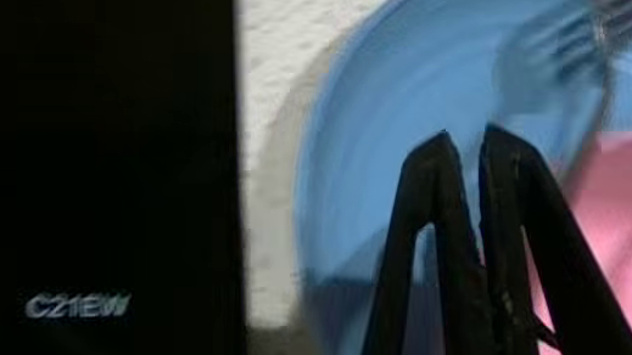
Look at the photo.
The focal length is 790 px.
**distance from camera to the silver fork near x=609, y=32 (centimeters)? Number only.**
23.6

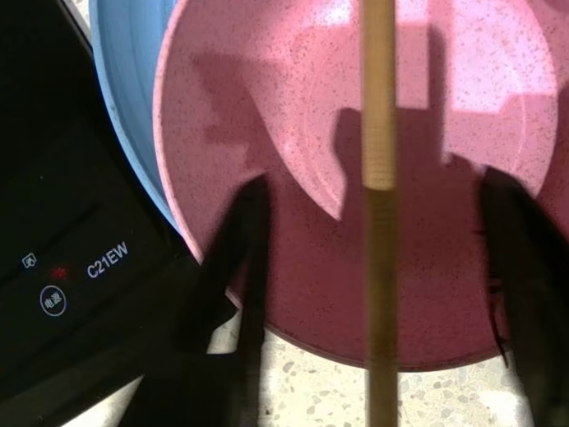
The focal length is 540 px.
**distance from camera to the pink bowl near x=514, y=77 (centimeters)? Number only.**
14.7

